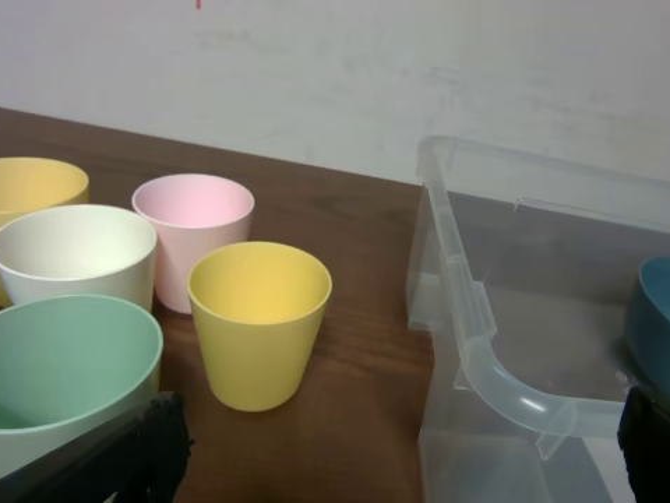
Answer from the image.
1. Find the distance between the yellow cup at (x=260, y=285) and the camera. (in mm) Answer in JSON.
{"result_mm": 293}
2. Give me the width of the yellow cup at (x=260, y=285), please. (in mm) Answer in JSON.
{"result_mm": 71}
